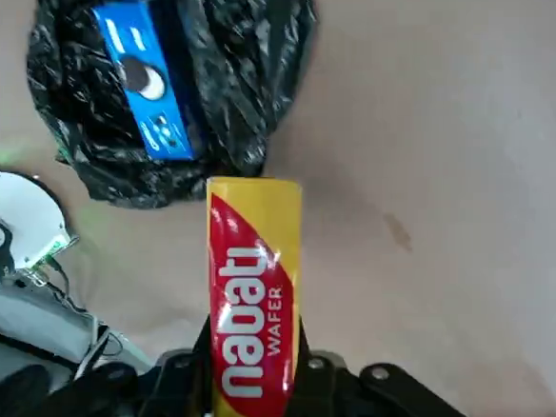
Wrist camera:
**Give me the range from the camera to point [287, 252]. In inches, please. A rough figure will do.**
approx. 4 in

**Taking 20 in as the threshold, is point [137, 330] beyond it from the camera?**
yes

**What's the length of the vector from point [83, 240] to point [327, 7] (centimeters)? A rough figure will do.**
approx. 58 cm

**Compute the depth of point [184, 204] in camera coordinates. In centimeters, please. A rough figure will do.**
approx. 58 cm

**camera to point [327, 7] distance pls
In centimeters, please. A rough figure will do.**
approx. 37 cm

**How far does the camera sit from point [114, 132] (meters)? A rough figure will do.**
approx. 0.47 m

